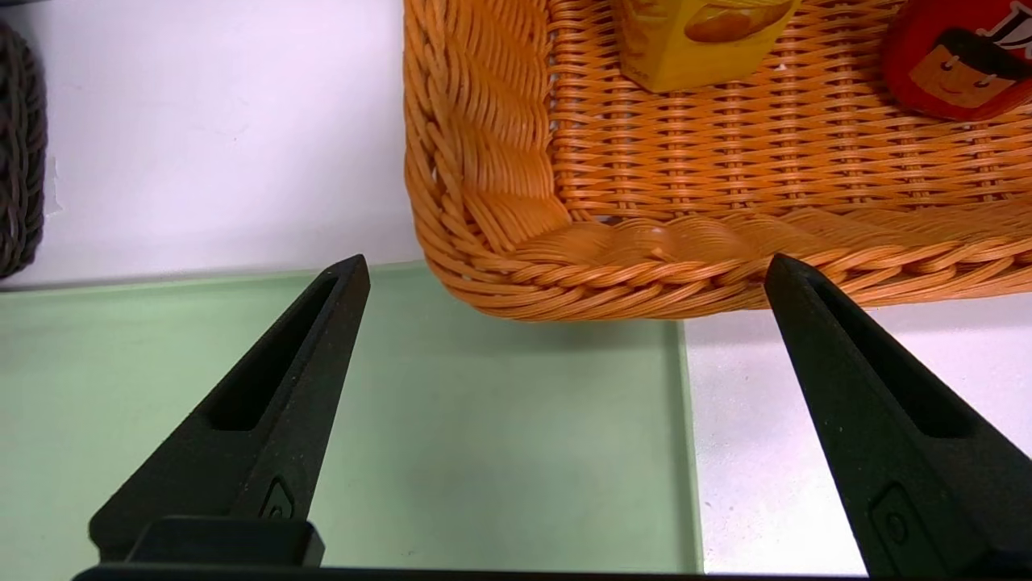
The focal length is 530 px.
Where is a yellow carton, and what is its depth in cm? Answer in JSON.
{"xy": [697, 43], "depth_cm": 18.6}
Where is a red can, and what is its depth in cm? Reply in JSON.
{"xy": [958, 41], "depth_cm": 16.7}
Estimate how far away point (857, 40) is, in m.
0.211
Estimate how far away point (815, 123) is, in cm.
21.0
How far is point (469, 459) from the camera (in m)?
0.224
